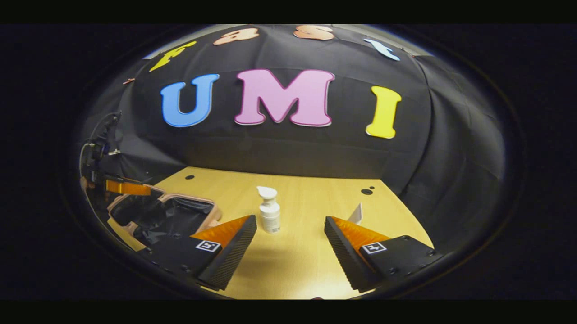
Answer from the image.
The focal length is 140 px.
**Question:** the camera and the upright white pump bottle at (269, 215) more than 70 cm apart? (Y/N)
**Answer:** N

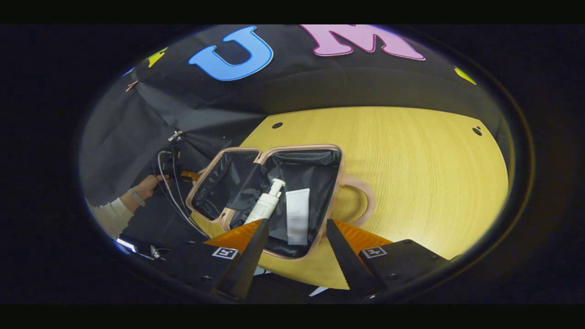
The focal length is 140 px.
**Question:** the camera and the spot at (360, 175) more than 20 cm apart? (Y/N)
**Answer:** Y

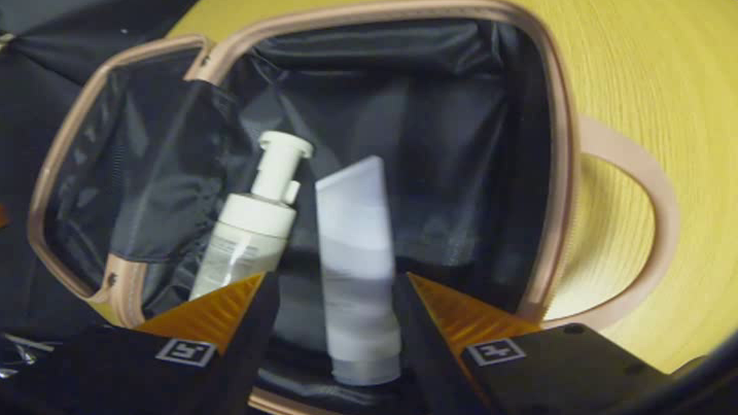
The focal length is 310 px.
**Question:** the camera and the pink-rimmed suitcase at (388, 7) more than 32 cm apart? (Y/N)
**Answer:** N

